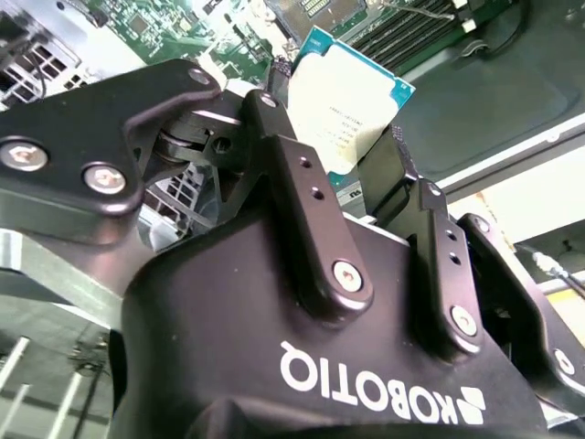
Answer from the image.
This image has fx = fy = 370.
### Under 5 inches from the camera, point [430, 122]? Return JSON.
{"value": false}

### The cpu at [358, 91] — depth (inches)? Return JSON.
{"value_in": 5.1}

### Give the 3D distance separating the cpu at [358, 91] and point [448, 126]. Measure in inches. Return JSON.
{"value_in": 5.6}

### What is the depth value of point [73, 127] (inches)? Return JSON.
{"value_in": 2.5}

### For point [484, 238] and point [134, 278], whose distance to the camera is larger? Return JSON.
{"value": "point [484, 238]"}

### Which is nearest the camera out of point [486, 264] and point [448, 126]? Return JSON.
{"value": "point [486, 264]"}

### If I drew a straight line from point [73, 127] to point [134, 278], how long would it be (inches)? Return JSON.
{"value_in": 1.2}

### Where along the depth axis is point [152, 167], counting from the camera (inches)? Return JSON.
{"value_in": 3.7}

